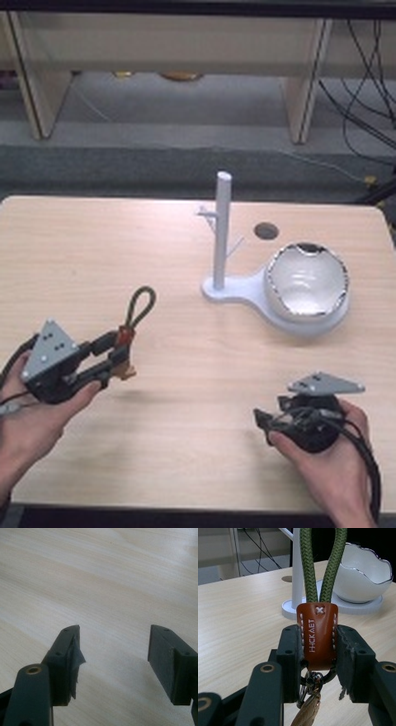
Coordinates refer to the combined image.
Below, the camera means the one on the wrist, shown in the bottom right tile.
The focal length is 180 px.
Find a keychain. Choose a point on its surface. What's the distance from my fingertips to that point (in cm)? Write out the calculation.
Where the fingertips would meet: at (318, 638), depth ≈ 11.4 cm
Keychain: at (318, 633), depth ≈ 9.6 cm
Ahead = object depth - fingertip depth = 9.6 - 11.4 = -1.8 cm
Right of the fingertips ≈ -0.2 cm
Down from the fingertips ≈ -0.4 cm
Straight-line distance = sqrt(ahead^2 + right^2 + down^2) = sqrt((-1.8)^2 + (-0.2)^2 + (-0.4)^2) = 1.9 cm
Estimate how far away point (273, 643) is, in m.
0.285
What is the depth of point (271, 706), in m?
0.052
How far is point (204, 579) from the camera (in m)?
2.103
